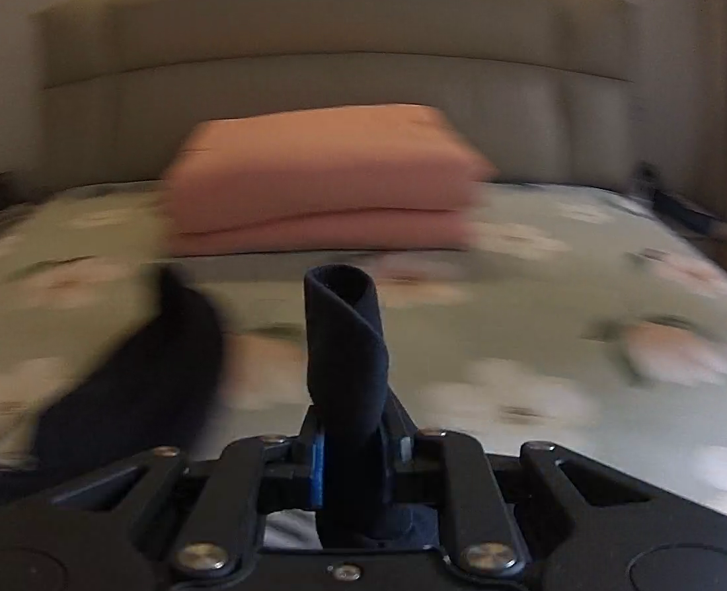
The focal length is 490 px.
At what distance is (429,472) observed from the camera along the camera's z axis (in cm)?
9.5

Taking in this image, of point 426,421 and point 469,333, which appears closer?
point 426,421

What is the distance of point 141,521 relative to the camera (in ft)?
0.202

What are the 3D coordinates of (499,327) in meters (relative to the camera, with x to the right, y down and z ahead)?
(0.190, 0.045, 0.669)

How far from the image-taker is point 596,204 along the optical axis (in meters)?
1.188

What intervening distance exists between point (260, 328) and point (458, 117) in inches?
34.86

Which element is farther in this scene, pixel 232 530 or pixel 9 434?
pixel 9 434

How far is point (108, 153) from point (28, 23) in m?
0.702

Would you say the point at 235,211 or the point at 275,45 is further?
the point at 275,45

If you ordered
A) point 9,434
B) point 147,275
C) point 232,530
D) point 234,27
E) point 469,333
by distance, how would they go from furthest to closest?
point 234,27, point 147,275, point 469,333, point 9,434, point 232,530

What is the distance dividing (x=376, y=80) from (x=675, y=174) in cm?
106.7

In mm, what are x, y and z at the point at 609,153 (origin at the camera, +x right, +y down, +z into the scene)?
(729, -420, 1282)

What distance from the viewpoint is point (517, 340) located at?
639 millimetres

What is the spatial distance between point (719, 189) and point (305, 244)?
143.7 cm

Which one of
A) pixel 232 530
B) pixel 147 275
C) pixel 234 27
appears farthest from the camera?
pixel 234 27

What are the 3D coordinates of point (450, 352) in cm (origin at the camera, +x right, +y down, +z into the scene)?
(11.1, 7.3, 61.6)

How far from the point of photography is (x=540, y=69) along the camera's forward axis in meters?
1.215

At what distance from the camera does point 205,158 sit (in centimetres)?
87.5

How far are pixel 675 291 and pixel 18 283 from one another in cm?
122.8

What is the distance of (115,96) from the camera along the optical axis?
121.3 centimetres

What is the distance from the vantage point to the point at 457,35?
1.182m

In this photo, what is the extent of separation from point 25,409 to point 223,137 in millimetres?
702

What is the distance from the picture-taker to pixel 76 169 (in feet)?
4.194
